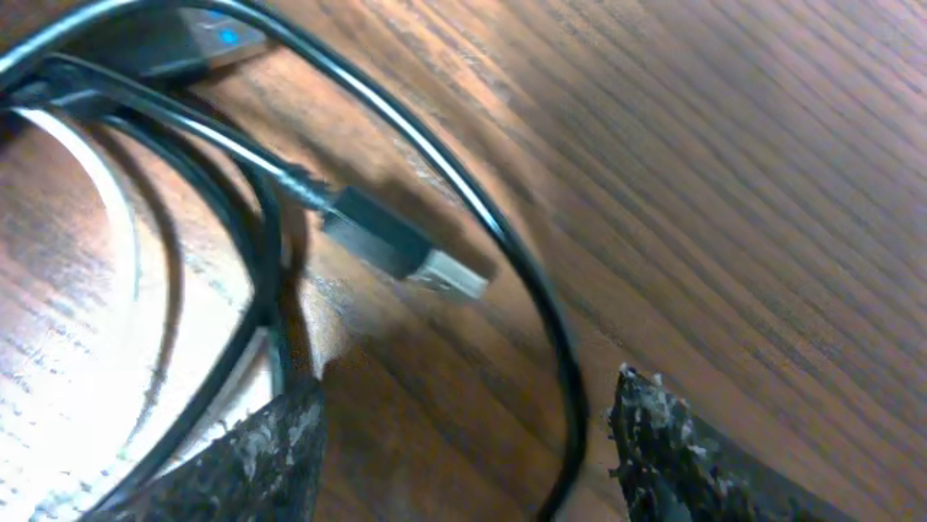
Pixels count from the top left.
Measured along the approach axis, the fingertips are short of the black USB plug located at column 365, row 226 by 1 cm.
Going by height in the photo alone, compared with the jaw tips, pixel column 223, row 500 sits lower.
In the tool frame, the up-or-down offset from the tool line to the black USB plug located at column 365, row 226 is 4 cm up.
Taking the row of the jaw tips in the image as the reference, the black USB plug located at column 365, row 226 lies above it.
